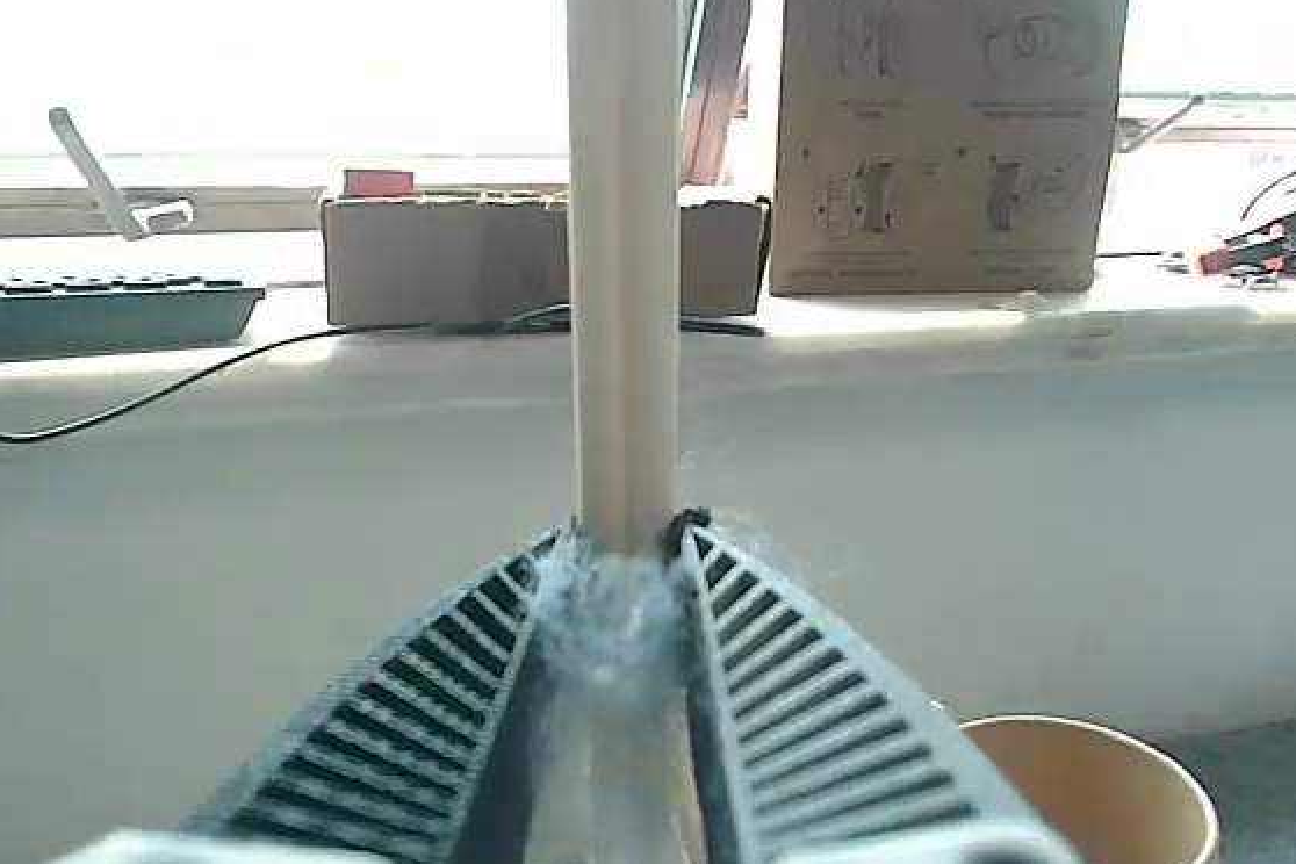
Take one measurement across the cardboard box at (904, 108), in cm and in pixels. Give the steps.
True size ≈ 17.8 cm
Endpoints: (780, 102), (1116, 119)
Size in pixels = √((1116 − 780)² + (119 − 102)²) = 336 px
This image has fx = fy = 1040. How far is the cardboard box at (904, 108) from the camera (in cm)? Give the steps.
Depth = focal length × true size / size in pixels = 1040 × 17.8 / 336 = 55.1 cm
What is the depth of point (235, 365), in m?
0.383
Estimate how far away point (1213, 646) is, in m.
0.632
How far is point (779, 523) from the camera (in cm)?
51.9
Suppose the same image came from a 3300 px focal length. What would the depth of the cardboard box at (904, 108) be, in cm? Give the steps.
Depth = focal length × true size / size in pixels = 3300 × 17.8 / 336 = 174.8 cm
